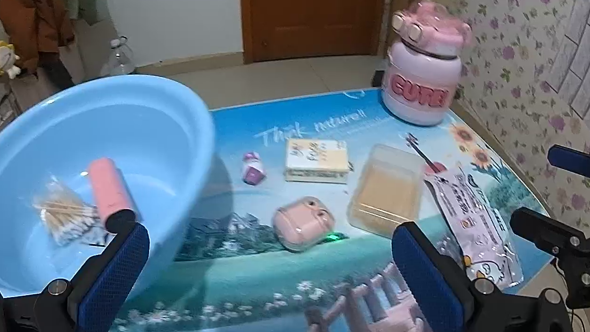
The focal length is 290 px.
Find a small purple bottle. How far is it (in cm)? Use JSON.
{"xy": [253, 168], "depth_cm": 28.2}
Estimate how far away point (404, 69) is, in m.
0.332
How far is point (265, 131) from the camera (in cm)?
35.9
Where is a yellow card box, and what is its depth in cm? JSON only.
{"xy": [317, 160], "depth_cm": 28.5}
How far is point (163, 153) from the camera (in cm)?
27.8
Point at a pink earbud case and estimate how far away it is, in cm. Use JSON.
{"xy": [303, 222], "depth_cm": 22.1}
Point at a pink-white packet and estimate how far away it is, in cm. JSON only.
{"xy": [471, 221], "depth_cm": 22.4}
